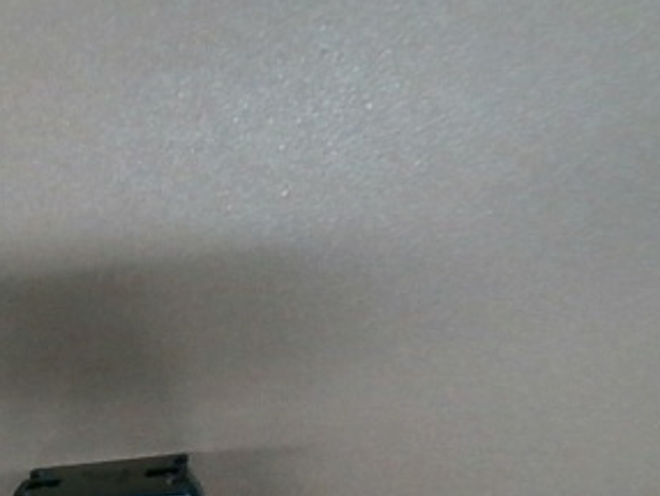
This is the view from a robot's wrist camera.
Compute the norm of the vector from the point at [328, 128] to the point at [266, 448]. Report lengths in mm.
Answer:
approx. 66 mm
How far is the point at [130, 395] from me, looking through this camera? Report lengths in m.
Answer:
approx. 0.176 m
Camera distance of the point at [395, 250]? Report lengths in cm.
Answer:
approx. 18.3 cm
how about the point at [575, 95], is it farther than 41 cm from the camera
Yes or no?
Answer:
no
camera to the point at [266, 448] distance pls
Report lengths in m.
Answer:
approx. 0.180 m
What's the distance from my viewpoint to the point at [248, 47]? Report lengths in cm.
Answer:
approx. 17.7 cm
